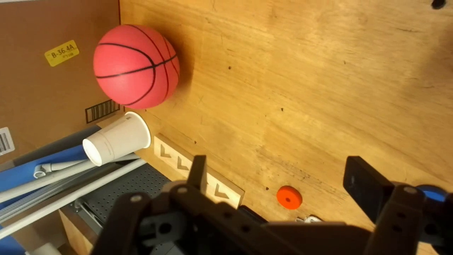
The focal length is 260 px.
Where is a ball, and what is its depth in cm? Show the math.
Pixel: (136, 62)
Endpoints: (93, 66), (179, 66)
Apparent size = 179 - 93 = 86 px
Actual size ≈ 11.1 cm
Distance = focal length × actual size / apparent size = 260 × 11.1 / 86 = 33.6 cm
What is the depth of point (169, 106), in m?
0.481
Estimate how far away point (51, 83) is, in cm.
40.9
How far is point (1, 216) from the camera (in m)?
0.957
